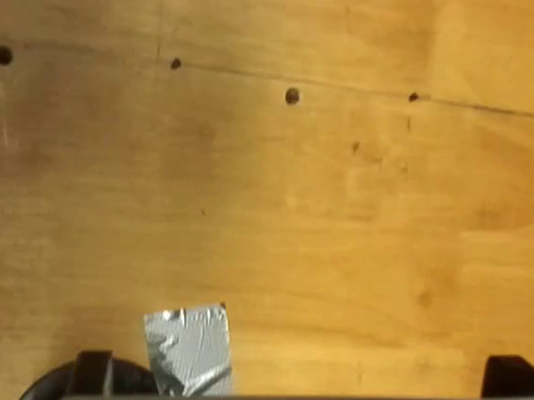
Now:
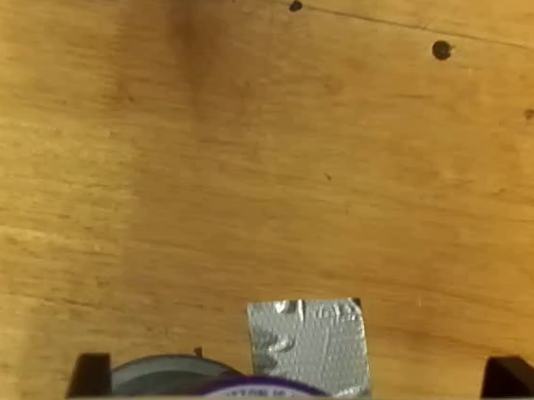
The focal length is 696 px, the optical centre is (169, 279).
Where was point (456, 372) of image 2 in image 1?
[292, 348]
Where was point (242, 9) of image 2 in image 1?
[131, 69]
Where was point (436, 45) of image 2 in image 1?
[288, 91]
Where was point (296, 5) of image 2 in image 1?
[176, 63]
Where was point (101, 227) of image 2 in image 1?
[27, 270]
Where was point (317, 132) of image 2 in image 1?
[193, 175]
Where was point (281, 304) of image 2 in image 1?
[168, 313]
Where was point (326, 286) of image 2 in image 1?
[200, 296]
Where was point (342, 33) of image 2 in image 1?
[214, 85]
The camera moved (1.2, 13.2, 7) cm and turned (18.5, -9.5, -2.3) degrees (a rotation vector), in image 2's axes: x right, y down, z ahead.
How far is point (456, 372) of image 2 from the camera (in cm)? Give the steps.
In image 1: (292, 348)
Lens distortion: small
Corrected for the turn = (292, 348) rotated by (-18.5, 9.5, 2.3) degrees = (427, 610)
Shift in y = 610 − 372 = 238 px
Pixels from centre = 610 − 279 = 331 px
Depth = (focal length × move down − pixels from centre × move ahead) ÷ shift = (696 × 13.2 − 331 × 7) ÷ 238 = (9187.2 − 2317) ÷ 238 = 6870.2 ÷ 238 = 28.9 cm
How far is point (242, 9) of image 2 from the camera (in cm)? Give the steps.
In image 1: (131, 69)
Lens distortion: small
Corrected for the turn = (131, 69) rotated by (-18.5, 9.5, 2.3) degrees = (251, 301)
Shift in y = 301 − 9 = 292 px
Pixels from centre = 301 − 279 = 22 px
Depth = (focal length × move down − pixels from centre × move ahead) ÷ shift = (696 × 13.2 − 22 × 7) ÷ 292 = (9187.2 − 154) ÷ 292 = 9033.2 ÷ 292 = 30.9 cm
